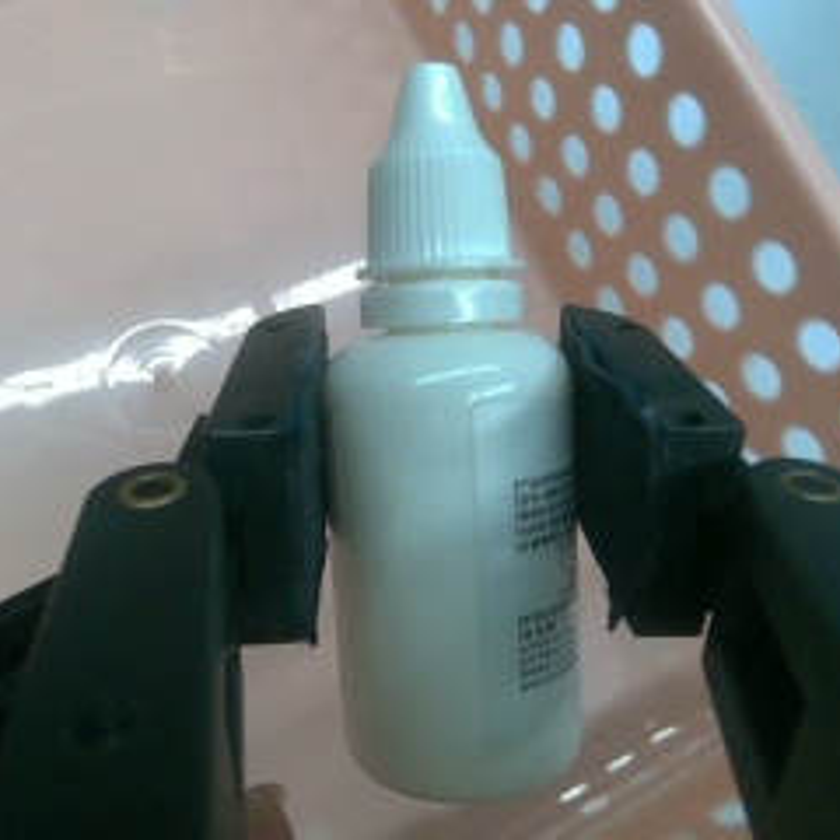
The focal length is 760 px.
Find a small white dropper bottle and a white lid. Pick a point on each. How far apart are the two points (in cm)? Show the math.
Small white dropper bottle: pixel (449, 390), depth ≈ 7.6 cm
White lid: pixel (435, 180), depth ≈ 7.9 cm
Offset across the image ≈ 2.2 cm
Depth offset = 7.9 - 7.6 = 0.3 cm
Straight-line distance = √(offset across the image² + depth offset²) = √(2.2² + 0.3²) = 2.2 cm
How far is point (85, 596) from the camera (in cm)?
6.3
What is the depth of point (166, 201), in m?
0.18
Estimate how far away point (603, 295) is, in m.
0.17
